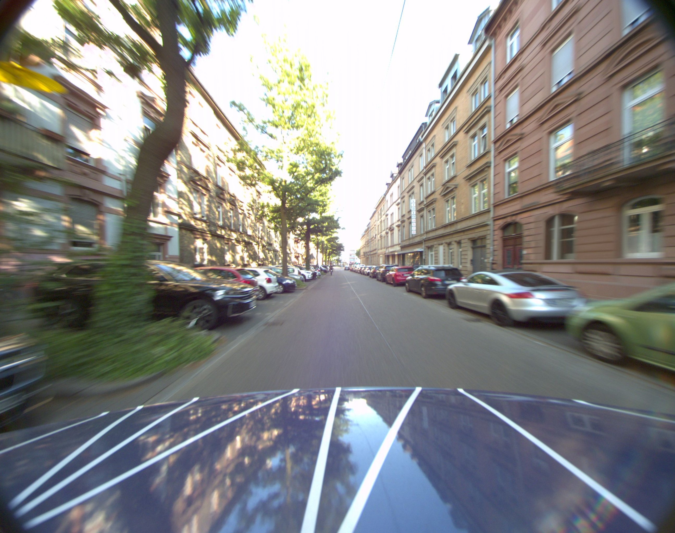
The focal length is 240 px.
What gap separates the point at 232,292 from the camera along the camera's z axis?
6035mm

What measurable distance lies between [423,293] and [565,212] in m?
6.55

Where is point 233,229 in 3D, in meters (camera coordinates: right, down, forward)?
(-10.74, -4.02, 24.09)

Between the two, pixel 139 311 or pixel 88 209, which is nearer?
pixel 139 311

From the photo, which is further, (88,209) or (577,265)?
(88,209)

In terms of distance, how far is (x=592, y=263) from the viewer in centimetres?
866

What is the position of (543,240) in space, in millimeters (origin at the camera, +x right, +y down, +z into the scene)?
(9433, -1310, 10939)

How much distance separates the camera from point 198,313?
220 inches

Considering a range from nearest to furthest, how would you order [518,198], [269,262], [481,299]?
[481,299], [518,198], [269,262]

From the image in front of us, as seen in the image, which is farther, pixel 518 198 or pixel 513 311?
pixel 518 198

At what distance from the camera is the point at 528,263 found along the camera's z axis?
1160 cm

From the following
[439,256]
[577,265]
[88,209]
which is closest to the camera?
[577,265]

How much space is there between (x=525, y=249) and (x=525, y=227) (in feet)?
3.59

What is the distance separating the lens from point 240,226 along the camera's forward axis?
26.3m

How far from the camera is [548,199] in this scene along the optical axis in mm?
10479

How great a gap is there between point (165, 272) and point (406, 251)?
3020 centimetres

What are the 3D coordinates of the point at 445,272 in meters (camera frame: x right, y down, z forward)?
(4.60, 0.16, 10.25)

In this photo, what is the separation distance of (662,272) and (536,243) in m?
4.68

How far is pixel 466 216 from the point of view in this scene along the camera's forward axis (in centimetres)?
1734

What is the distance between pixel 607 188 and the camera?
7353mm

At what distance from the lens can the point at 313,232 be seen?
31.6 meters

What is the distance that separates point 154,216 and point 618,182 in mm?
20469

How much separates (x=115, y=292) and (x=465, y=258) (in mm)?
18582
